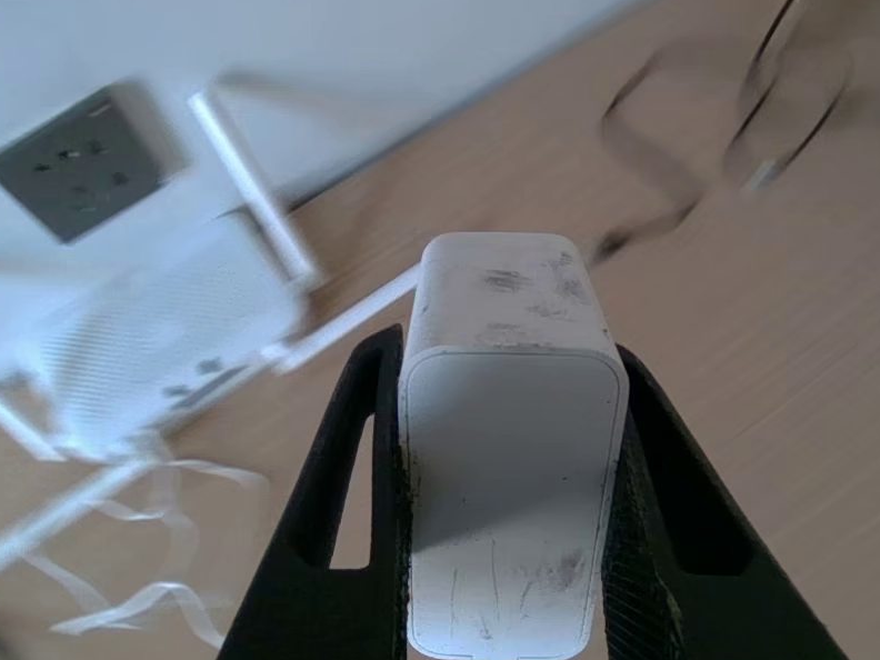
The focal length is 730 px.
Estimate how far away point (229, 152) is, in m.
0.492
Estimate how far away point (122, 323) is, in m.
0.545
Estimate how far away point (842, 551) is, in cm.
47.7
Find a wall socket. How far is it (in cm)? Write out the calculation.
Position in the image: (78, 169)
Opposite edges: (22, 204), (137, 134)
Size in the image = √((137 - 22)² + (204 - 134)²) = 135 px
Physical size ≈ 8.5 cm
Depth = focal length · physical size / size in the image = 730 · 8.5 / 135 = 46.0 cm
